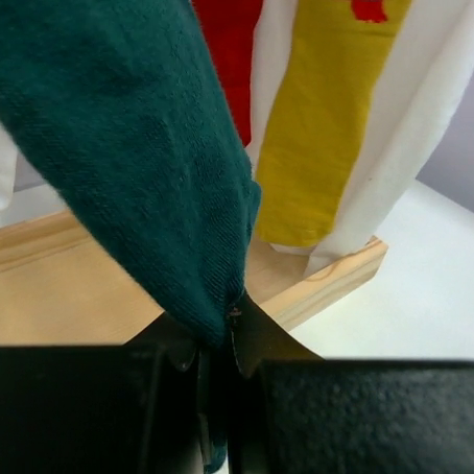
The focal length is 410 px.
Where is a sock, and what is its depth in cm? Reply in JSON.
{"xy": [349, 20], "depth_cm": 26.7}
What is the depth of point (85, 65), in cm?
8.1
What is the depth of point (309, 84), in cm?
30.6
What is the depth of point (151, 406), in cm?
3.6
